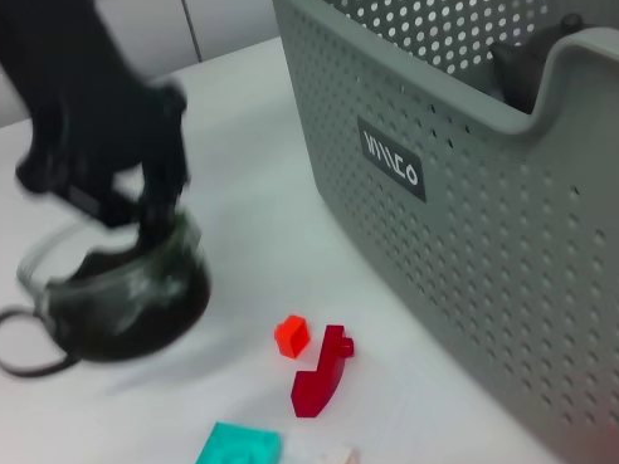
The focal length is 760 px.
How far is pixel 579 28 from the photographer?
494 mm

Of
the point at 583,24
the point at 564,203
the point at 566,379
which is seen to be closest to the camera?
the point at 564,203

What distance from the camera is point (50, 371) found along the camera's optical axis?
400 millimetres

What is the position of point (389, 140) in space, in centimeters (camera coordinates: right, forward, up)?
(3.3, 31.9, 3.8)

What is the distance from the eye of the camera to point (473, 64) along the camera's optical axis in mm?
530

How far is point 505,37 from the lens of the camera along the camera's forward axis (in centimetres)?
52.9

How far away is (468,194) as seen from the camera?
27.5cm

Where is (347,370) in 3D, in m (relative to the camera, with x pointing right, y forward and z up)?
(0.019, 0.378, -0.068)

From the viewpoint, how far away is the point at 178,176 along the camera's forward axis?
358 millimetres

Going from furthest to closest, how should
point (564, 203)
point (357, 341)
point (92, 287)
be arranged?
point (357, 341)
point (92, 287)
point (564, 203)

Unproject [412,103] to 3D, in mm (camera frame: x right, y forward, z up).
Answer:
(38, 286, 48)

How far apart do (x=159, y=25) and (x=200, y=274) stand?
428mm

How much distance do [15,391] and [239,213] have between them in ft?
0.57

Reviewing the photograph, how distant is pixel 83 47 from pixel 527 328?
0.696 ft

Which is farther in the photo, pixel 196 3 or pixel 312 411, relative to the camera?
pixel 196 3

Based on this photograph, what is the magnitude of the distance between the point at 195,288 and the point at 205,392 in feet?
0.22

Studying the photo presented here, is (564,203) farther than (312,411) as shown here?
No

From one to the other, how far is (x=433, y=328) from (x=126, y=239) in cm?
23.1

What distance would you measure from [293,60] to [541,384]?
0.21 metres

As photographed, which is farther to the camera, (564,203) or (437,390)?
(437,390)

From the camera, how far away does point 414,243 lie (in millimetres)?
343

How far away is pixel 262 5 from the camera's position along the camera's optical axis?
2.417 ft

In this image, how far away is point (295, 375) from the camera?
36.1 cm
